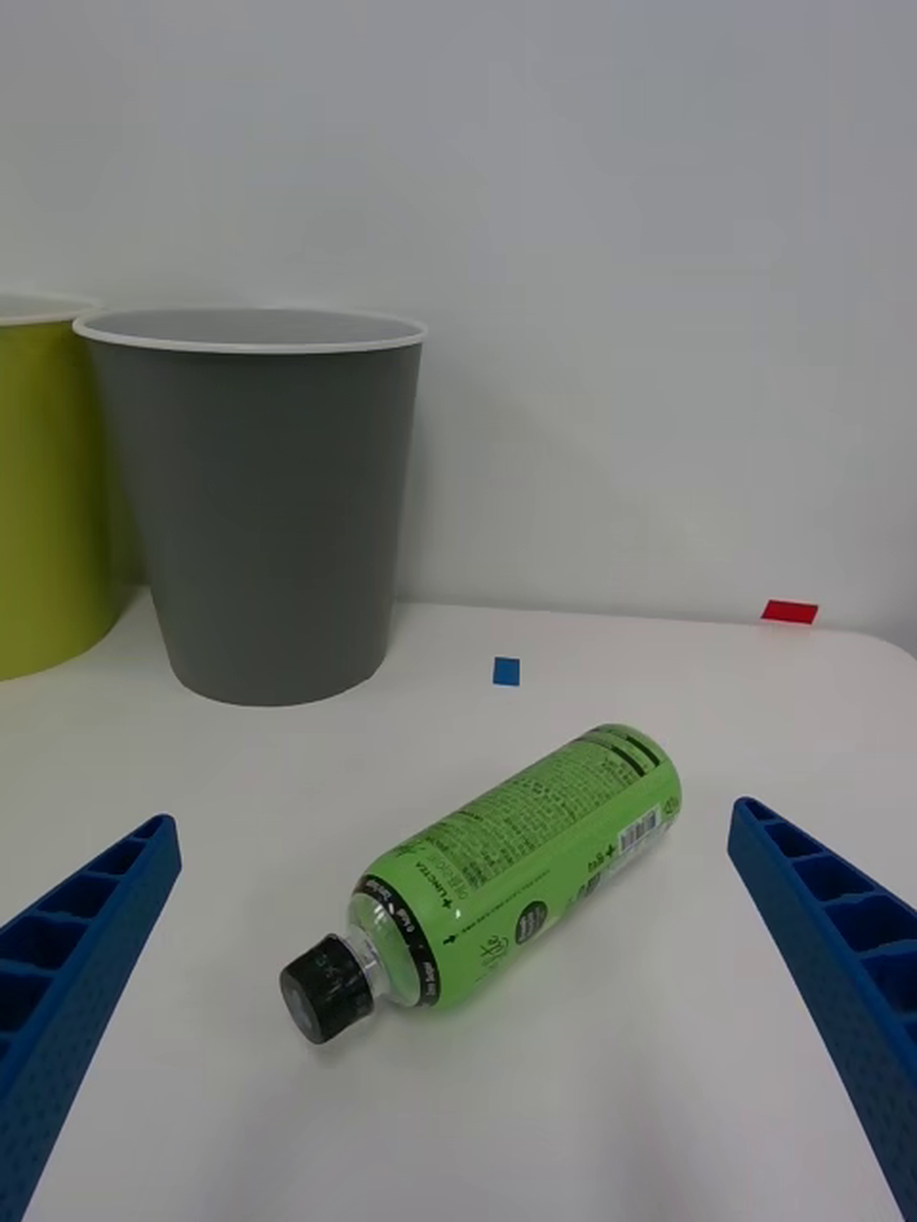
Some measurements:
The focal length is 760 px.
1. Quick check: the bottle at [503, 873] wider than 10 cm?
no
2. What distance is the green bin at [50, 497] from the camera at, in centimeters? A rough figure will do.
Roughly 47 cm from the viewpoint.
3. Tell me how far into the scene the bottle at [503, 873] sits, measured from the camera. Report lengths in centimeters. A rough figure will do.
30 cm, roughly.
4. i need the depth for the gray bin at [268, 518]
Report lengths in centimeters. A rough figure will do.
Around 42 cm.
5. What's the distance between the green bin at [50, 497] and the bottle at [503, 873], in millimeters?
It's about 372 mm.
